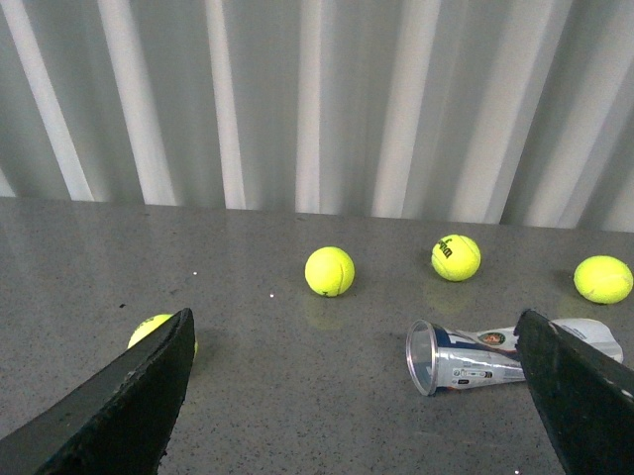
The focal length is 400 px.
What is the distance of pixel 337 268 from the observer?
0.520 meters

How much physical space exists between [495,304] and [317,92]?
421mm

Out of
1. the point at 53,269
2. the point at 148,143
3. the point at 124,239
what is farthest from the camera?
the point at 148,143

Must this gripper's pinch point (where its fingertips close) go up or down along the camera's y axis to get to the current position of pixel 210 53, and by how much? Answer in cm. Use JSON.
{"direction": "up", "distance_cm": 31.6}

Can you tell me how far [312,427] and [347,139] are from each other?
47.6cm

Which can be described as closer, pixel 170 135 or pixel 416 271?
pixel 416 271

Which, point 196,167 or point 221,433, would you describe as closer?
point 221,433

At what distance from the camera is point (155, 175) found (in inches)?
28.70

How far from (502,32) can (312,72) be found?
295 mm

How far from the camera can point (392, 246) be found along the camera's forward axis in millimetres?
670

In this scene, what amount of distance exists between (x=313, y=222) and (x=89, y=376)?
1.423 feet

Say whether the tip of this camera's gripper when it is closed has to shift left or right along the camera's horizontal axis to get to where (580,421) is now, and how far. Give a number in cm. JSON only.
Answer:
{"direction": "right", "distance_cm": 4.5}

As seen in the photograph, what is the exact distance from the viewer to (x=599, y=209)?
750 millimetres

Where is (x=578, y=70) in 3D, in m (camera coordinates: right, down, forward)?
(0.417, -0.275, 0.625)

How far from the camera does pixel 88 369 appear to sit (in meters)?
0.417

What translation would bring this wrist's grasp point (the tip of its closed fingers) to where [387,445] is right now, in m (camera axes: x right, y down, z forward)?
(0.057, 0.166, 0.261)

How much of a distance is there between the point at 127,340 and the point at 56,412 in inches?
17.16

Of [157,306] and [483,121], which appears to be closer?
[157,306]

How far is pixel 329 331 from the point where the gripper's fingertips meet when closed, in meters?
0.397

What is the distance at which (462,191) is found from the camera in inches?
29.07

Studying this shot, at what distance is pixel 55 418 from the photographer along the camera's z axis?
0.064 metres

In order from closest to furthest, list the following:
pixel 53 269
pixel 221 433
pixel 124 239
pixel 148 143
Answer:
pixel 221 433 < pixel 53 269 < pixel 124 239 < pixel 148 143

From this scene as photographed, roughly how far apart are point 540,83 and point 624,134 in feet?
0.627

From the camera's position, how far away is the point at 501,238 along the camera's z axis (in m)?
0.714

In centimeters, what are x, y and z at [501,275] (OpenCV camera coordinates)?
(28.8, 5.0, 61.3)

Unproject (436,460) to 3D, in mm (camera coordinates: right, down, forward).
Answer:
(108, 195, 352)

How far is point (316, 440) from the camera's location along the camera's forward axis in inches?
14.26
